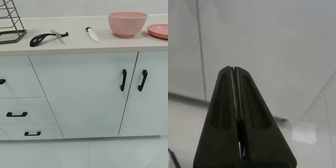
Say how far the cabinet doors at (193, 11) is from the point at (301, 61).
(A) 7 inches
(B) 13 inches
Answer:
B
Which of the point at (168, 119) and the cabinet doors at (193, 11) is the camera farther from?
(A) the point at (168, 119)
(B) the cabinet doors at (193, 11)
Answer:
A
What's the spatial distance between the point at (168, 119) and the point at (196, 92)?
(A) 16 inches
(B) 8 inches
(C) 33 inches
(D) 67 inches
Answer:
B
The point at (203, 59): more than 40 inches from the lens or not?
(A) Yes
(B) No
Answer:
B
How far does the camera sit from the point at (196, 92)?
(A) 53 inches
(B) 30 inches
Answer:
B
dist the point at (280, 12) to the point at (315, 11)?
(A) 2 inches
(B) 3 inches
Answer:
B
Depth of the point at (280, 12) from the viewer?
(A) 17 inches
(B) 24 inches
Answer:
A
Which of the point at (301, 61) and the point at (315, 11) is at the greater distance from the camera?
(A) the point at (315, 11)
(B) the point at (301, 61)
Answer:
B
